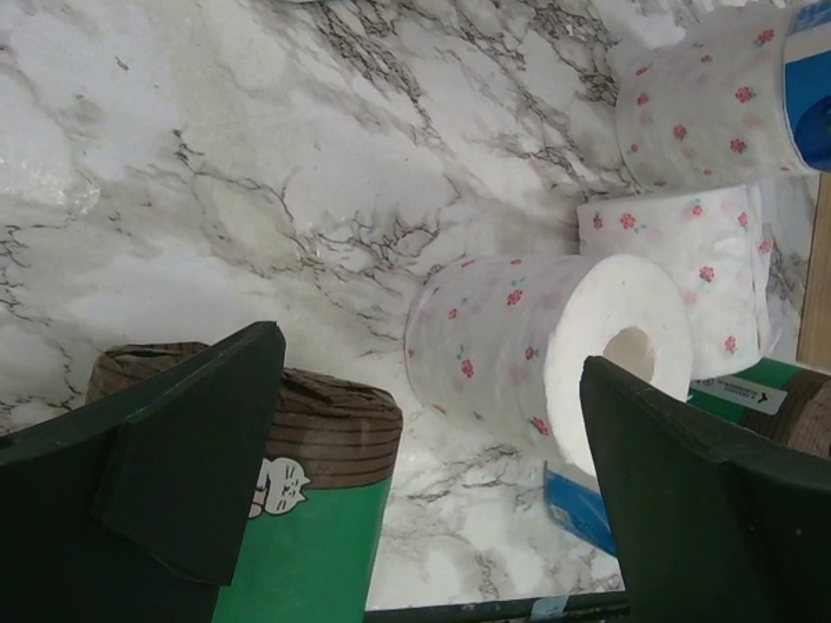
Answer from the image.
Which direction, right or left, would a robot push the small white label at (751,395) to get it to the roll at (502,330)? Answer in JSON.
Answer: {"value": "left"}
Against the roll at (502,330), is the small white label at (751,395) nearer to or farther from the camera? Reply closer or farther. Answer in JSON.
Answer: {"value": "farther"}
